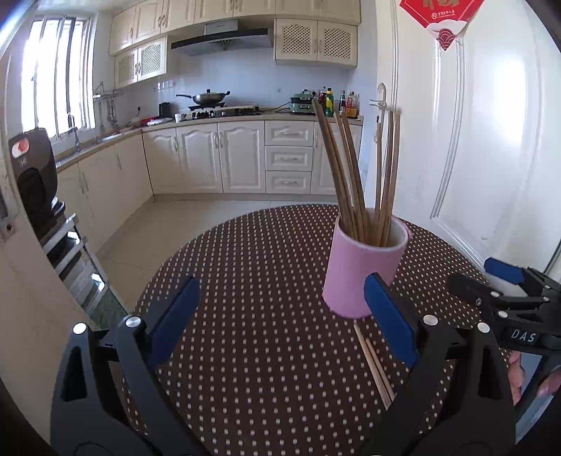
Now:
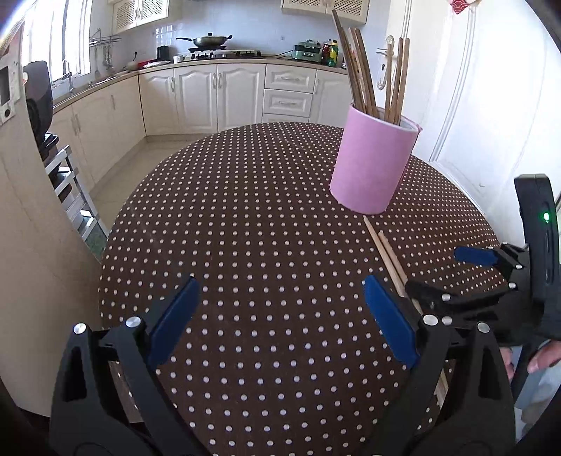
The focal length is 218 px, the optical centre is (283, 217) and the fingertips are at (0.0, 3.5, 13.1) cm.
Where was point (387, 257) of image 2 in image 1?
[373, 363]
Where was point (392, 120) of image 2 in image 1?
[382, 226]
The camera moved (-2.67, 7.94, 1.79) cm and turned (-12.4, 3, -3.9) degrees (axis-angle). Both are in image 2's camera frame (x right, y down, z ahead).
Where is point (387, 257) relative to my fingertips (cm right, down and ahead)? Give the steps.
In image 1: (373, 363)
Lens distortion: too large to triangulate
Depth: about 19.6 cm
Right of the camera: about 10.3 cm
Down from the camera: about 3.9 cm
Offset = (right, down, depth) - fingertips = (10.3, 3.9, 19.6) - (0.0, 3.5, 13.1) = (10.3, 0.4, 6.5) cm
Between the fingers? no
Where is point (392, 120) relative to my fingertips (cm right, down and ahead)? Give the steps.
In image 1: (382, 226)
Lens distortion: too large to triangulate
Depth: about 22.0 cm
Right of the camera: about 13.1 cm
Down from the camera: about -11.7 cm
Offset = (right, down, depth) - fingertips = (13.1, -11.7, 22.0) - (0.0, 3.5, 13.1) = (13.1, -15.2, 8.9) cm
Between the fingers? no
